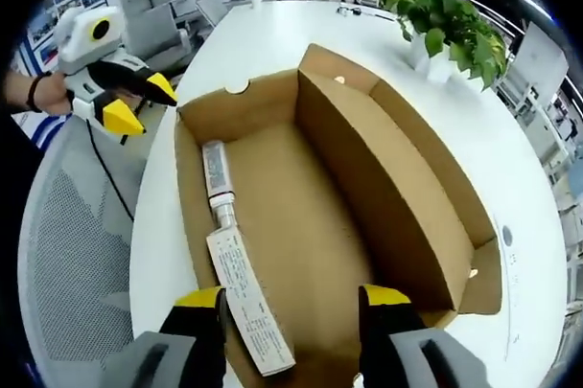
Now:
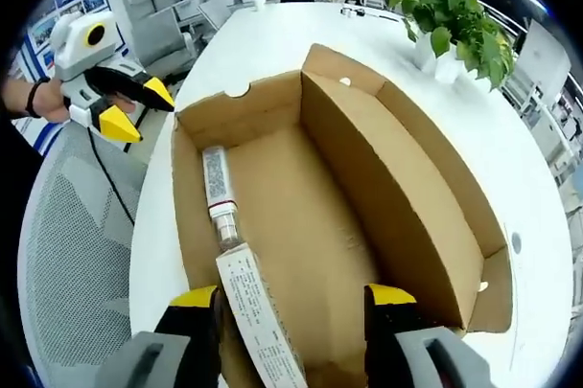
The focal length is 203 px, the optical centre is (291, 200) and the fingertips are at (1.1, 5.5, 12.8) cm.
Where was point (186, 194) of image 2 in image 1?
[188, 184]
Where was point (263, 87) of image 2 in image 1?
[261, 84]
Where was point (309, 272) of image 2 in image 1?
[302, 260]
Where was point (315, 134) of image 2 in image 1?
[311, 130]
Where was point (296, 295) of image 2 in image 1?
[289, 282]
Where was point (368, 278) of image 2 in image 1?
[360, 267]
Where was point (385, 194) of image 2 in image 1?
[378, 189]
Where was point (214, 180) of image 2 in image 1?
[214, 172]
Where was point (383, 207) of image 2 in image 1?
[375, 200]
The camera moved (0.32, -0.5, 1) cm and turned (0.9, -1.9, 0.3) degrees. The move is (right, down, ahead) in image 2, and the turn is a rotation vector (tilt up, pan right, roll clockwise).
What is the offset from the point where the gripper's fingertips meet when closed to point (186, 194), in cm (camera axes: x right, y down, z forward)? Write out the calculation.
Same point in image 1: (188, 184)
Lens distortion: small
With the camera's turn undone = (188, 184) rotated by (-0.9, 1.9, -0.3) degrees = (196, 188)
Shift in x = 196 − 186 = 10 px
Pixels from centre = 196 − 291 = -95 px
Depth = (focal length × move right − pixels from centre × move ahead) ÷ shift = (203 × 0.32 − (-95) × 1) ÷ 10 = (64.96 − (-95)) ÷ 10 = 159.96 ÷ 10 = 16.0 cm
Right of the camera ≈ -9.1 cm
Down from the camera ≈ -0.6 cm
From the fingertips = (right, down, depth) − fingertips = (-9.1, -0.6, 16.0) − (1.1, 5.5, 12.8) = (-10.2, -6.1, 3.2) cm
Between the fingers? no
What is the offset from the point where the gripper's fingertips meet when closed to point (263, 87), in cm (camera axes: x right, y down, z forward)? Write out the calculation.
Same point in image 1: (261, 84)
Lens distortion: too large to triangulate
Estimated depth ≈ 19.7 cm
Right of the camera ≈ -3.1 cm
Down from the camera ≈ -12.5 cm
From the fingertips = (right, down, depth) − fingertips = (-3.1, -12.5, 19.7) − (1.1, 5.5, 12.8) = (-4.2, -18.0, 6.9) cm
Between the fingers? no
